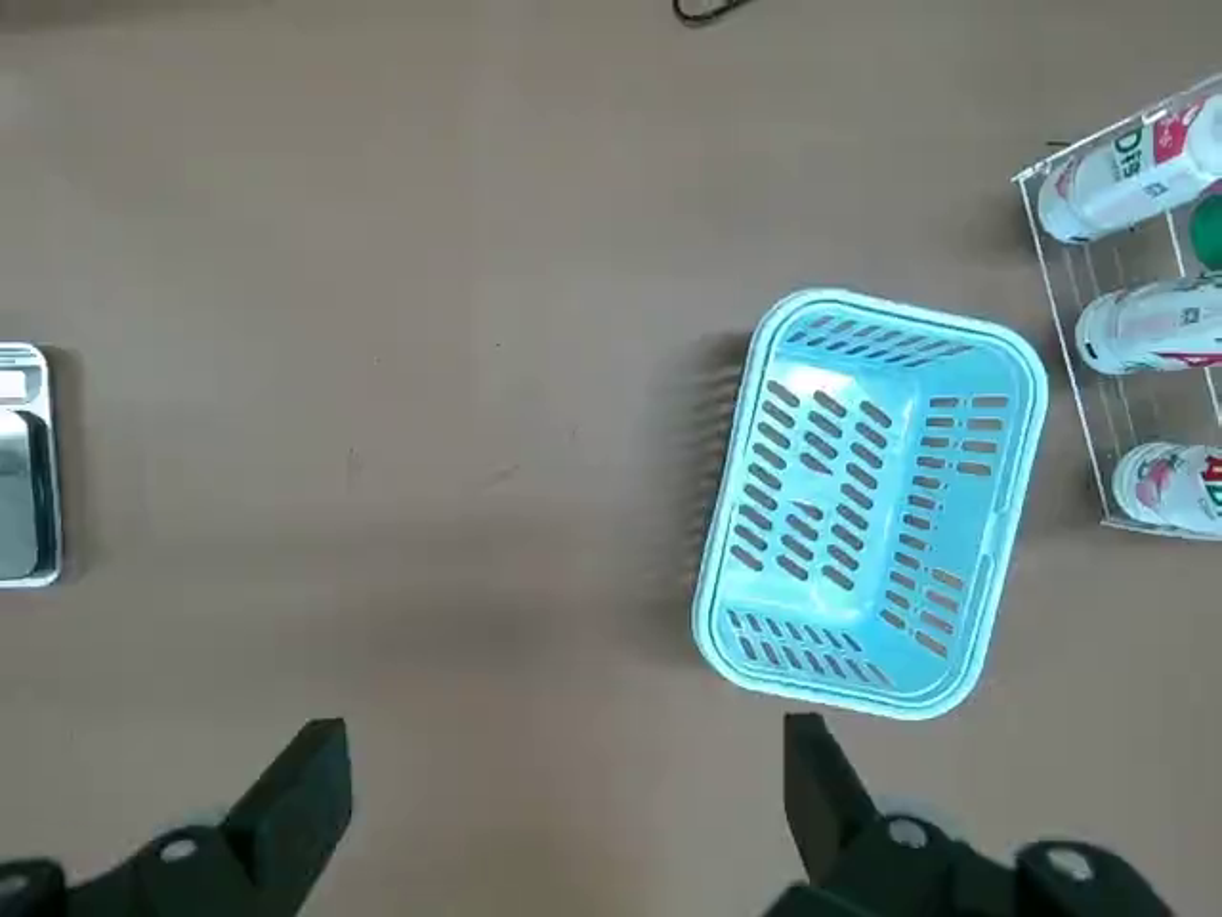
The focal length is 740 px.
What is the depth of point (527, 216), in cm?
61.9
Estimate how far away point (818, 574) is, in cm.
64.3
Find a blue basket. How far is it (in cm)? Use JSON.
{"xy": [867, 501], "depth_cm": 63.9}
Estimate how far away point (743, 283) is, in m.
0.624
